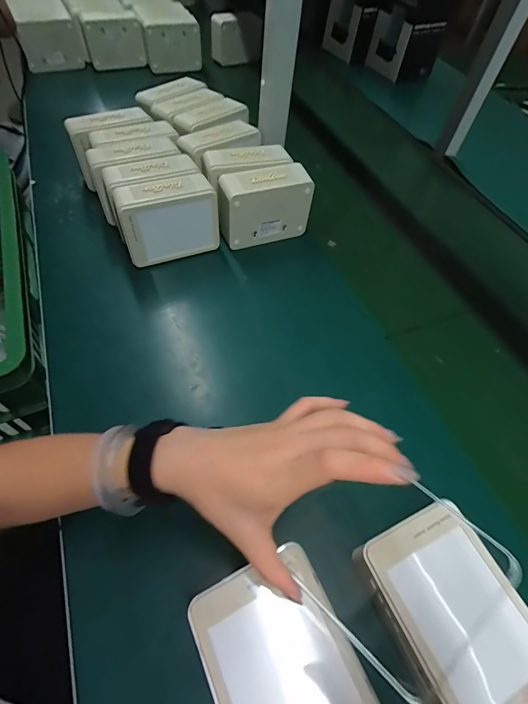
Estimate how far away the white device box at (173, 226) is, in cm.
53.3
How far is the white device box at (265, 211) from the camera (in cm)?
56.1
